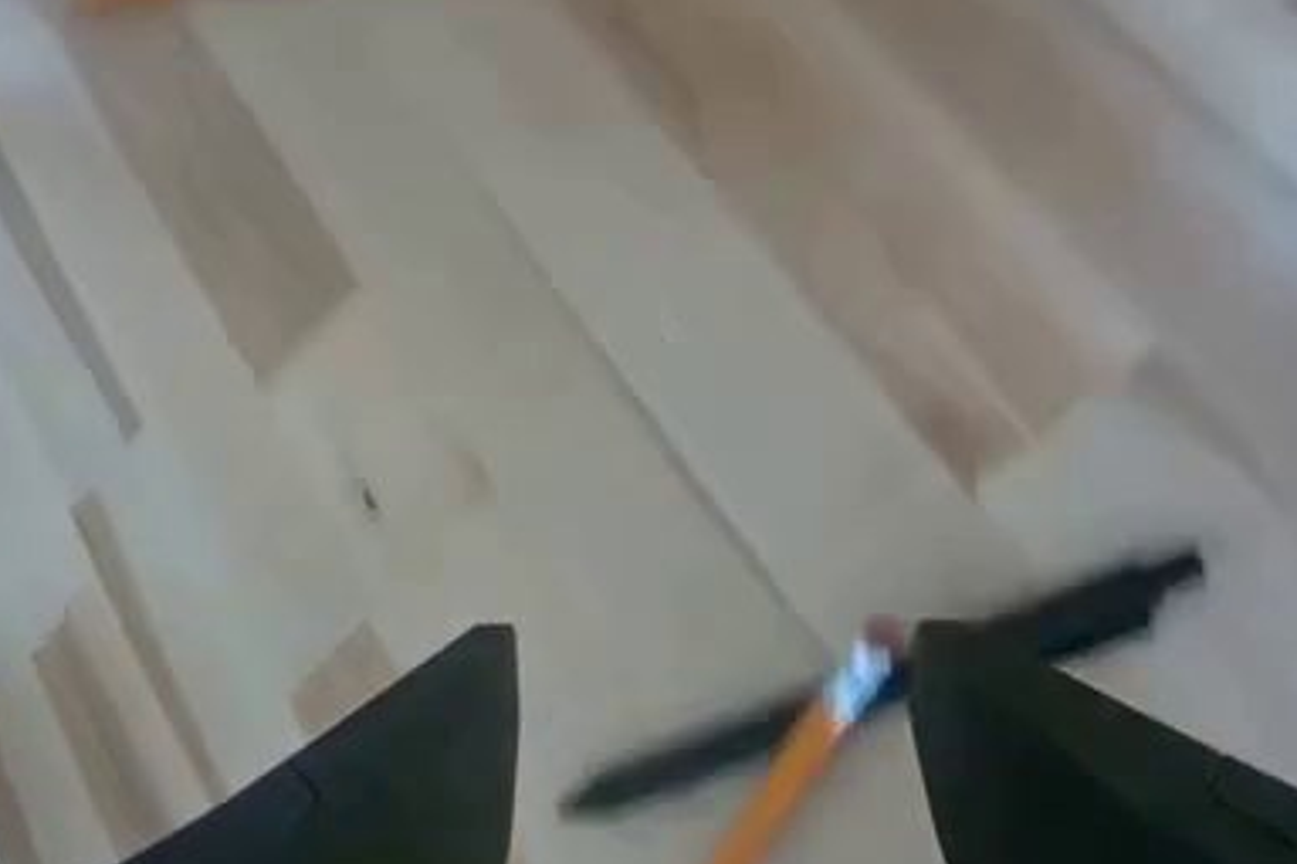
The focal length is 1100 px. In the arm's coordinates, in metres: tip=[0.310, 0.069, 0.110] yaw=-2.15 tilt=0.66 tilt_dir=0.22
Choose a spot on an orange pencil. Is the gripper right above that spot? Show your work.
Orange pencil: at (729, 838)
Where the gripper would land: (971, 612)
Offset right in the image ≈ -0.049 m
Offset up in the image ≈ -0.048 m
Image right, in the arm's axes = (cos(yaw), sin(yaw)) = (cos(-2.15), sin(-2.15)) = (-0.547, -0.837)
Image up, in the arm's axes = (-sin(yaw), cos(yaw)) = (0.837, -0.547)
Move = offset right × image right + offset up × image up = -0.049 × (-0.547, -0.837) + (-0.048) × (0.837, -0.547) = (-0.013, 0.067) m
Goal = tip + move = (0.310, 0.069) + (-0.013, 0.067) = (0.297, 0.136) m
Length of the move = √((-0.013)² + 0.067²) = 0.068 m
Lined up (within 0.02 m)? 0.068 ≥ 0.02, so no
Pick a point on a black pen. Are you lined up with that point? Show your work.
Black pen: at (882, 699)
Where the gripper would land: (971, 612)
Offset right in the image ≈ -0.017 m
Offset up in the image ≈ -0.018 m
Image right, in the arm's axes = (cos(yaw), sin(yaw)) = (cos(-2.15), sin(-2.15)) = (-0.547, -0.837)
Image up, in the arm's axes = (-sin(yaw), cos(yaw)) = (0.837, -0.547)
Move = offset right × image right + offset up × image up = -0.017 × (-0.547, -0.837) + (-0.018) × (0.837, -0.547) = (-0.006, 0.024) m
Goal = tip + move = (0.310, 0.069) + (-0.006, 0.024) = (0.304, 0.093) m
Length of the move = √((-0.006)² + 0.024²) = 0.025 m
Lined up (within 0.02 m)? 0.025 ≥ 0.02, so no
